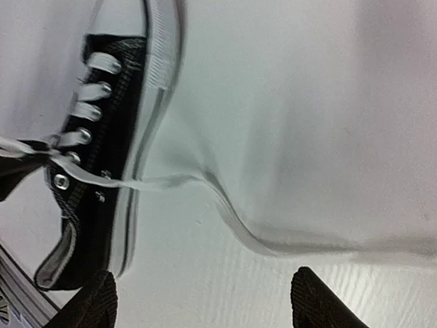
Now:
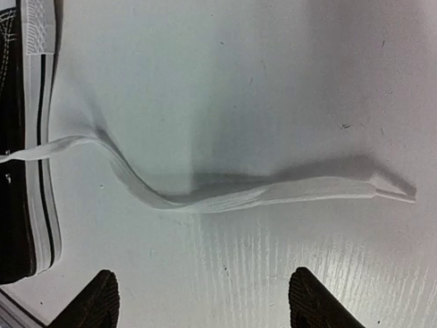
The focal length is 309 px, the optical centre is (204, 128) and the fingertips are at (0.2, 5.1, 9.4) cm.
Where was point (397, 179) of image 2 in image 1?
out of view
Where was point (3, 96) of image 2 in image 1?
[113, 119]
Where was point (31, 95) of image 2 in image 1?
[141, 124]
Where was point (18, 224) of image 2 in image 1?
[98, 240]
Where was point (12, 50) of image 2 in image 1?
[133, 78]
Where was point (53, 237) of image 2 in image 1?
[127, 255]
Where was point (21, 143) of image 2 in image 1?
[122, 167]
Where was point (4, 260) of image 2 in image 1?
[75, 270]
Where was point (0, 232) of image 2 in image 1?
[80, 245]
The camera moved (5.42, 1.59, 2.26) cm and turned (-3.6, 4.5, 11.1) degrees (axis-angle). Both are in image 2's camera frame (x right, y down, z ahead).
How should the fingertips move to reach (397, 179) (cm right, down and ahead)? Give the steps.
Same point in image 1: out of view, so can't triangulate
Depth by eye: about 10.5 cm
Right of the camera: about 7.7 cm
Down from the camera: about 2.0 cm
From the fingertips = (right, down, depth) - fingertips = (7.7, 2.0, 10.5) - (0.2, 5.1, 9.4) = (7.5, -3.1, 1.1) cm
Is that point where the fingertips would close? no
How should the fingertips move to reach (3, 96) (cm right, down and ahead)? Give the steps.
Same point in image 1: (113, 119)
Lens distortion: too large to triangulate
Depth by eye: about 16.9 cm
Right of the camera: about -12.9 cm
Down from the camera: about -2.1 cm
From the fingertips = (right, down, depth) - fingertips = (-12.9, -2.1, 16.9) - (0.2, 5.1, 9.4) = (-13.1, -7.2, 7.5) cm
Is that point where the fingertips would close? no
